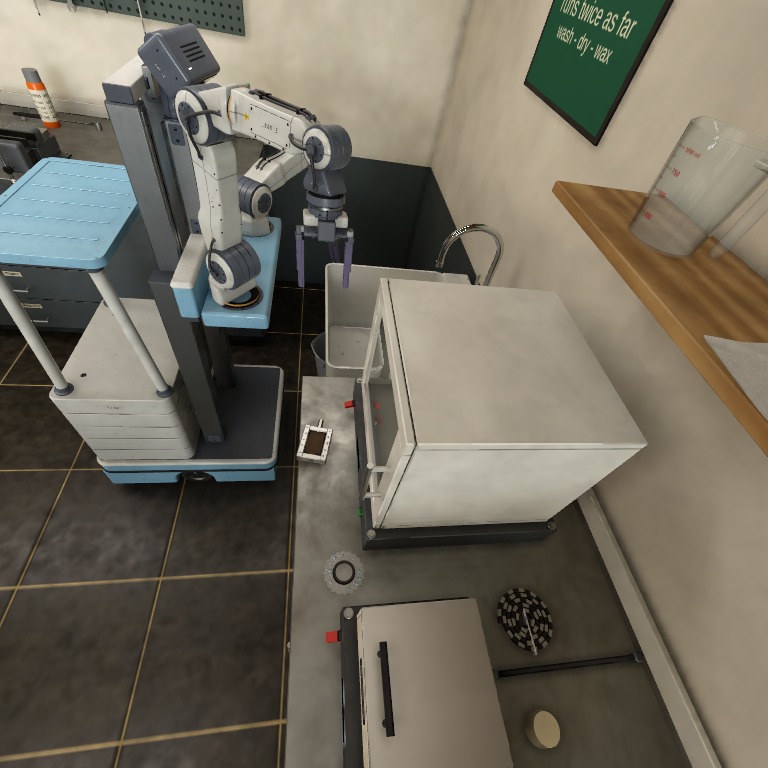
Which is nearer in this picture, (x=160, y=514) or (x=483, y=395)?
(x=483, y=395)

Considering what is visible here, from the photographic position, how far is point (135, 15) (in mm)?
1657

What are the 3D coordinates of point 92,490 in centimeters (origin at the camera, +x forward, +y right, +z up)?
(165.2, -125.3, -45.8)

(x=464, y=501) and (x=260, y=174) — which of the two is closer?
(x=464, y=501)

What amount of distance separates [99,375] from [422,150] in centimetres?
197.9

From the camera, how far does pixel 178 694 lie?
4.217 feet

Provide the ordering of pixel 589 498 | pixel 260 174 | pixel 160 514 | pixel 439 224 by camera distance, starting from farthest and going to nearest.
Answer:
pixel 439 224 > pixel 160 514 > pixel 260 174 > pixel 589 498

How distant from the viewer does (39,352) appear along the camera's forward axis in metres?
1.098

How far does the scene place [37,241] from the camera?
900mm

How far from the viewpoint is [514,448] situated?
561 millimetres

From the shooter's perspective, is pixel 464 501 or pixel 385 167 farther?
pixel 385 167

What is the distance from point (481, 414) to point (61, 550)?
5.832 feet

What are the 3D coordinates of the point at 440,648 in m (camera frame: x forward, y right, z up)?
(0.607, 0.089, -0.417)

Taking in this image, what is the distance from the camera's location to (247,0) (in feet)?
5.473

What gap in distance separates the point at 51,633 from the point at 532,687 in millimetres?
1587

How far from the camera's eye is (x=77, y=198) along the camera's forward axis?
1.036 metres

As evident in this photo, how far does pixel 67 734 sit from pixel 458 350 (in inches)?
65.86

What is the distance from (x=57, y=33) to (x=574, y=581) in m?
2.834

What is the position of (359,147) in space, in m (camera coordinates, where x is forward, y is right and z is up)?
(2.156, -0.137, 1.326)

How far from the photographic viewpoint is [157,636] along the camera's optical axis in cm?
137.4

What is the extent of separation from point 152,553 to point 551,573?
58.70 inches

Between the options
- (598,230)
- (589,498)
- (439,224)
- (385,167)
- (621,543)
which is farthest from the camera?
(385,167)

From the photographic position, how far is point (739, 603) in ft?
1.966
